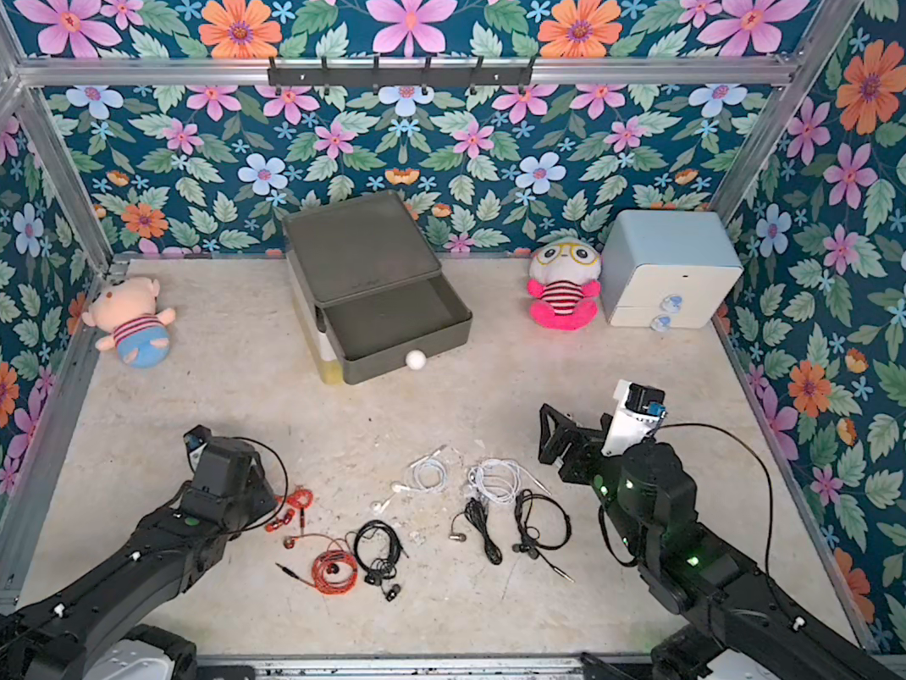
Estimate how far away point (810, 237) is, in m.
0.953
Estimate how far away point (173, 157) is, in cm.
109.1
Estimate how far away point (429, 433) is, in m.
0.991
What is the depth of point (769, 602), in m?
0.553
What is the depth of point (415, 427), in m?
0.992
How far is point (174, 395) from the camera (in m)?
1.034
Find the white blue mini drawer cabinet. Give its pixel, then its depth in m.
(660, 270), 1.008 m
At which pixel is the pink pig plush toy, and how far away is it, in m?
(124, 307), 1.057 m
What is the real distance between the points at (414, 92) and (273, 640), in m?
0.821
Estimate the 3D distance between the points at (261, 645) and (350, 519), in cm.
19.9
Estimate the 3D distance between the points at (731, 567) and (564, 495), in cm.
33.2
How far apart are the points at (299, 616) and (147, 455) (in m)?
0.341
